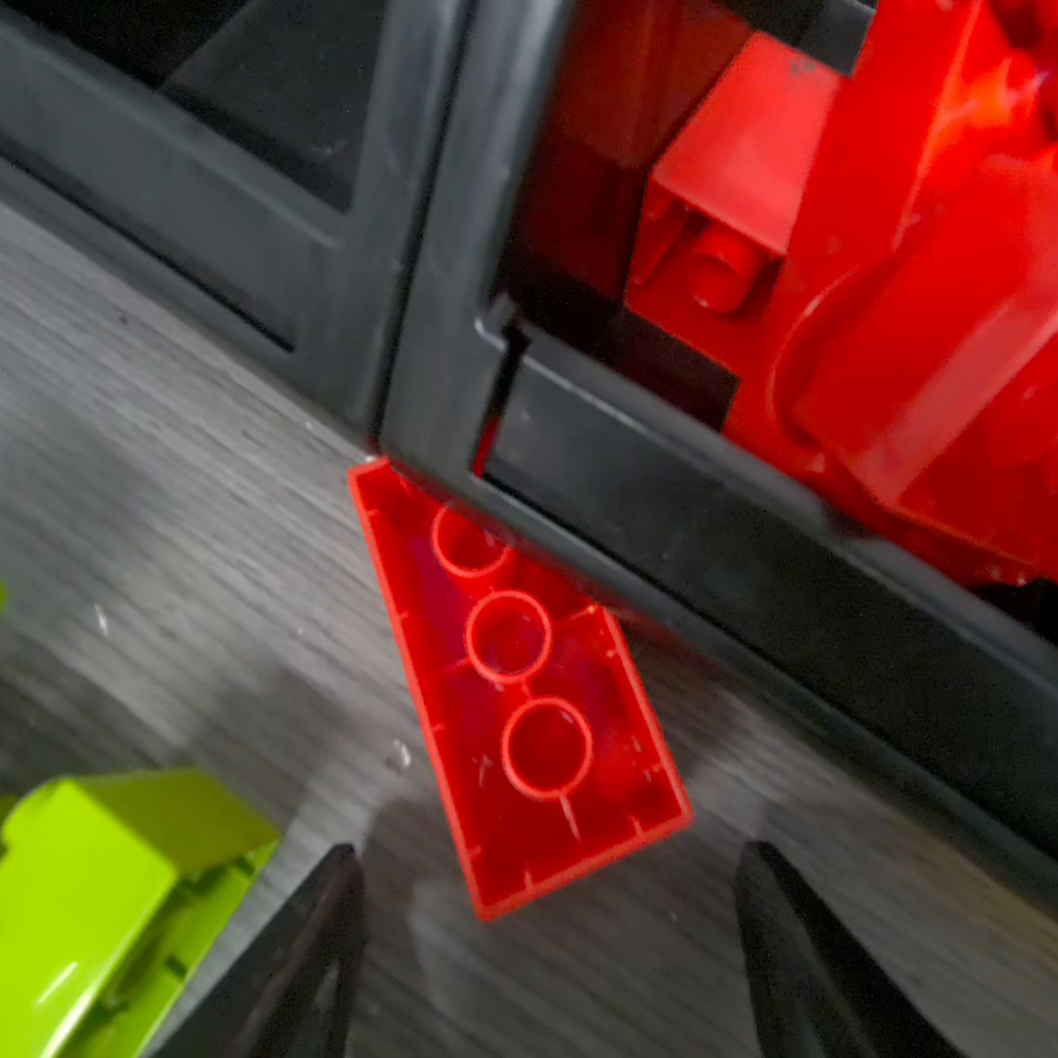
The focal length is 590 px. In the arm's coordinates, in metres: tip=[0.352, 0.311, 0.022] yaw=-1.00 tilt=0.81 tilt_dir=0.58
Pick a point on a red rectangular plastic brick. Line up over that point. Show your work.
Red rectangular plastic brick: pixel (555, 769)
Going straight down, the gripper lands at: (550, 871)
Error right in the picture ≈ 0.001 m
Error up in the picture ≈ 0.014 m
Picture right, in the arm's axes = (cos(yaw), sin(yaw)) = (cos(-1.00), sin(-1.00)) = (0.540, -0.841)
Picture up, in the arm's axes = (-sin(yaw), cos(yaw)) = (0.841, 0.540)
Move = error right × picture right + error up × picture up = 0.001 × (0.540, -0.841) + 0.014 × (0.841, 0.540) = (0.012, 0.007) m
Goal = tip + move = (0.352, 0.311) + (0.012, 0.007) = (0.364, 0.318) m
Distance to move = √(0.012² + 0.007²) = 0.014 m
Lined up already (within 0.02 m)? 0.014 < 0.02, so yes
